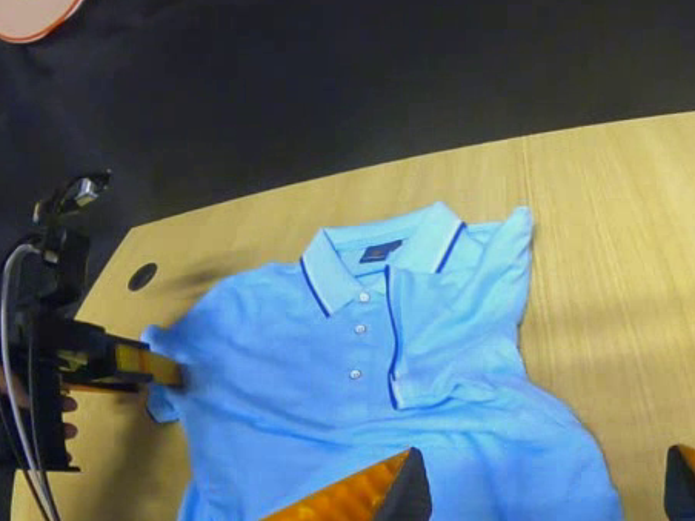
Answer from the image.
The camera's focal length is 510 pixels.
Could you check which is nearer to the camera, the single light-blue polo shirt near 409,408 or the surface at 586,94?
Answer: The single light-blue polo shirt near 409,408
Give the 3D distance separating the surface at 199,463 and the single light-blue polo shirt near 409,408.
Answer: ~0.197 metres
Depth-wise, the surface at 342,282 or the surface at 199,463: which comes first?
Answer: The surface at 199,463
Which is further into the scene, the surface at 116,306 or the surface at 383,262?
Answer: The surface at 116,306
How far does the camera sit from the surface at 171,457?
Answer: ~0.400 metres
Guess how far the surface at 340,74 is from the lens.
Answer: ~0.488 metres
